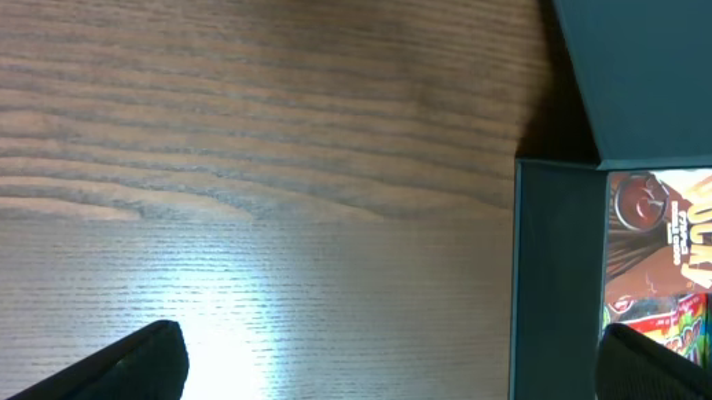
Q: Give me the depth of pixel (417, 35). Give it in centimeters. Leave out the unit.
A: 25.2
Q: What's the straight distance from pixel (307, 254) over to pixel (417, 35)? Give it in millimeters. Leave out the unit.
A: 142
